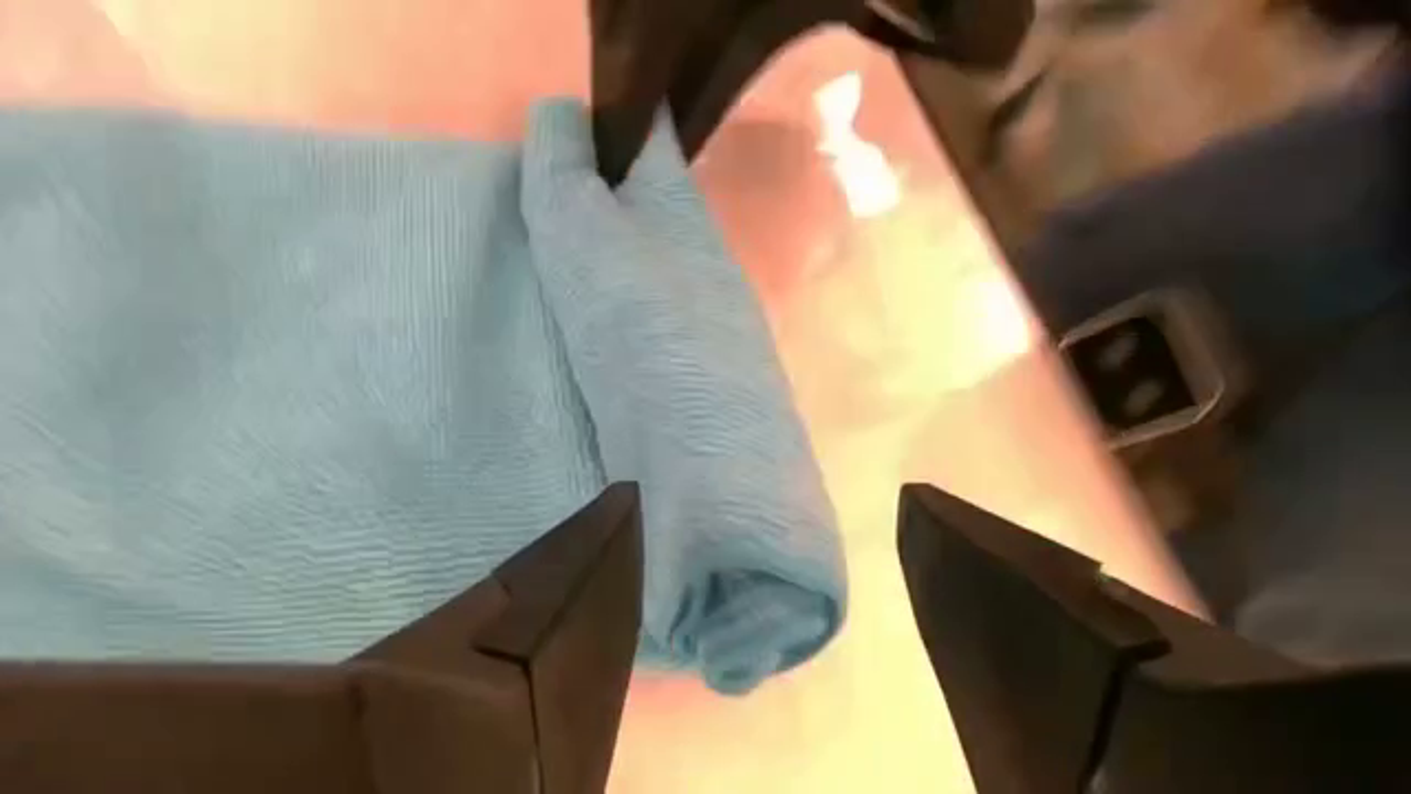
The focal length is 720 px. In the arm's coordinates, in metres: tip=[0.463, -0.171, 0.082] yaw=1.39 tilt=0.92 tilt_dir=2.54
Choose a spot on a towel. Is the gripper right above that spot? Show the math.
Towel: pixel (360, 340)
Spot straight below the gripper: (675, 576)
Error right in the image ≈ -0.065 m
Error up in the image ≈ 0.055 m
Image right, in the arm's axes = (cos(yaw), sin(yaw)) = (cos(1.39), sin(1.39)) = (0.180, 0.984)
Image up, in the arm's axes = (-sin(yaw), cos(yaw)) = (-0.984, 0.180)
Move = error right × image right + error up × image up = -0.065 × (0.180, 0.984) + 0.055 × (-0.984, 0.180) = (-0.066, -0.054) m
Target = tip + move = (0.463, -0.171) + (-0.066, -0.054) = (0.397, -0.225) m
Distance to move = √((-0.066)² + (-0.054)²) = 0.085 m
Lined up (within 0.02 m)? 0.085 ≥ 0.02, so no
